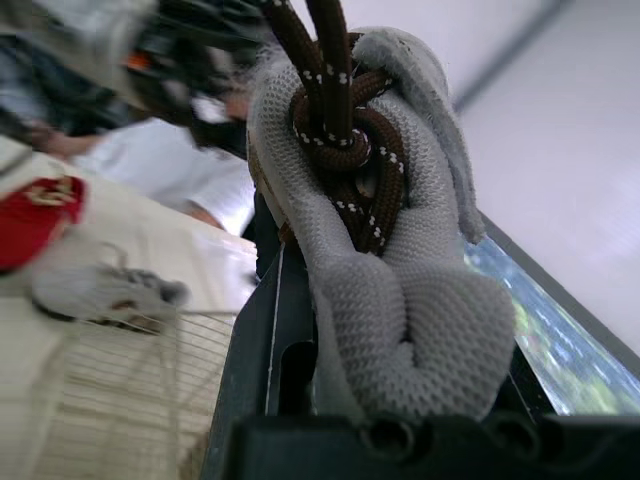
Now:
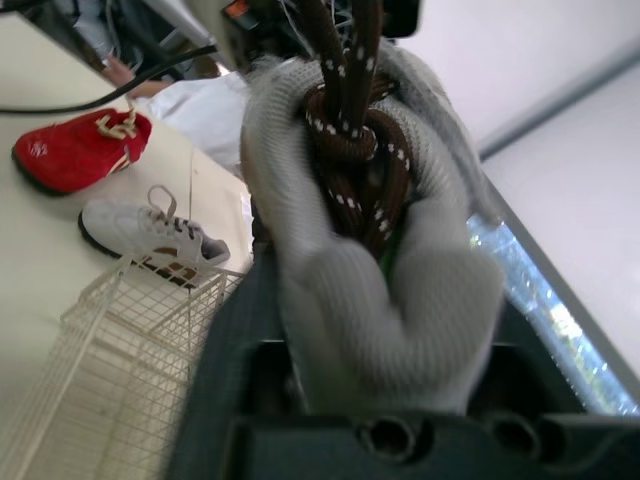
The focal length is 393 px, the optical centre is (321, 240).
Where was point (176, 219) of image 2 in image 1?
[129, 271]
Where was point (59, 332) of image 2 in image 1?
[27, 409]
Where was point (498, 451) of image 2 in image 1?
on the gripper
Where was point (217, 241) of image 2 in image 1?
[175, 283]
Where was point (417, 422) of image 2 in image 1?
on the gripper
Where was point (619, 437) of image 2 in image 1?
on the gripper
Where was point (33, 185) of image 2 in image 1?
out of view
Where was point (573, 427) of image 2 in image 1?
on the gripper
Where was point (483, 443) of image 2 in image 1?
on the gripper
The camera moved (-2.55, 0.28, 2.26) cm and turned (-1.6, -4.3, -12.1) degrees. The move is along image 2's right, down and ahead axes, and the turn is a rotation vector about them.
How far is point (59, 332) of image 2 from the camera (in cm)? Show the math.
In image 1: (27, 409)
Lens distortion: small
Without the rotation = (27, 409) rotated by (1.6, 4.3, 12.1) degrees = (47, 330)
Disparity in x = 47 − 59 = -12 px
Pixels from centre = 47 − 321 = -274 px
Depth = (focal length × move right − pixels from centre × move ahead) / disparity = (393 × (-2.55) − (-274) × 2.26) / (-12) = (-1002.15 − (-619.24)) / (-12) = -382.91 / (-12) = 31.9 cm
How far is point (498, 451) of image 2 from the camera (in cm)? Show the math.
In image 1: it moves with the camera, so can't triangulate
Depth by eye ≈ 5.2 cm
